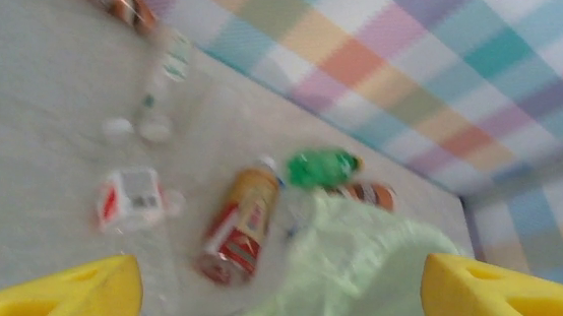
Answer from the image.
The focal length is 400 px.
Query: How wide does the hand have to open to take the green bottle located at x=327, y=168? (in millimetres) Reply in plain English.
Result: For the green bottle located at x=327, y=168, the width is 61 mm.
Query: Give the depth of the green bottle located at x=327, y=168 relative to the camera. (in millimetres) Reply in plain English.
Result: The green bottle located at x=327, y=168 sits 626 mm from the camera.
